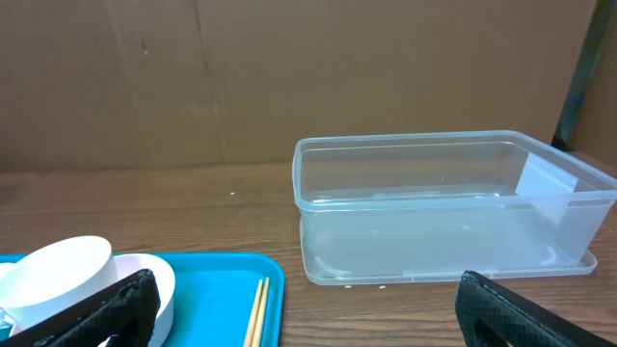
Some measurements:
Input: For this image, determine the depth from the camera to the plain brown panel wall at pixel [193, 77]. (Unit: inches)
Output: The plain brown panel wall at pixel [193, 77] sits about 22.1in away.
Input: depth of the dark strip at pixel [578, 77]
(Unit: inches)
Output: Roughly 22.9in.
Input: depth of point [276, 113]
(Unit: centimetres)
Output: Close to 59.5cm.
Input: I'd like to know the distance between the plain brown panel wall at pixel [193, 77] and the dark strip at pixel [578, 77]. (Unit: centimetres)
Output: Around 71.5cm, point to point.
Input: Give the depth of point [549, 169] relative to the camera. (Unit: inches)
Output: 14.9in, roughly.
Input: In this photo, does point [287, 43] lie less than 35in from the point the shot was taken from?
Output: yes
